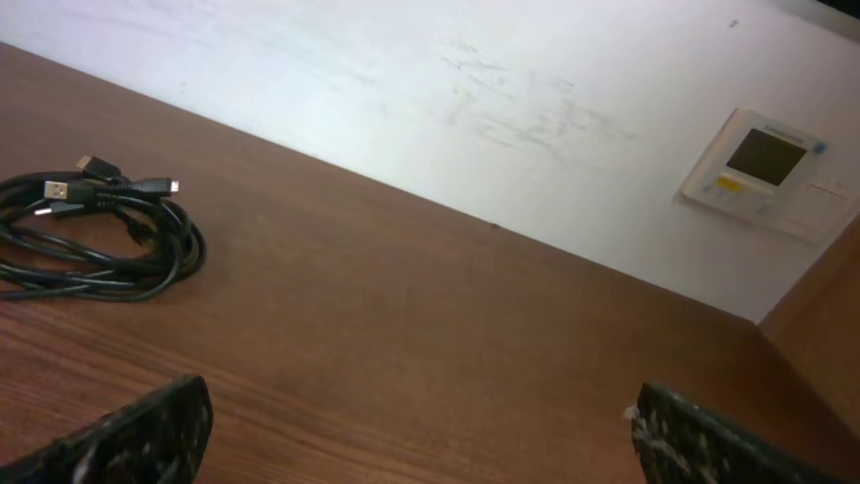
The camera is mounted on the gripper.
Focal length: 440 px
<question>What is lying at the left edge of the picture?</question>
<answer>A bundle of coiled cables</answer>
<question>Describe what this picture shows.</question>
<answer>A brown wooden surface with coiled black cables on it stands against a scuffed white wall that has a control panel with a small screen, and two dark gripper fingers show at the bottom.</answer>
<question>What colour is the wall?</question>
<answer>White</answer>
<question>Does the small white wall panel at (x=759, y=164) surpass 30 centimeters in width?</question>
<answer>No</answer>
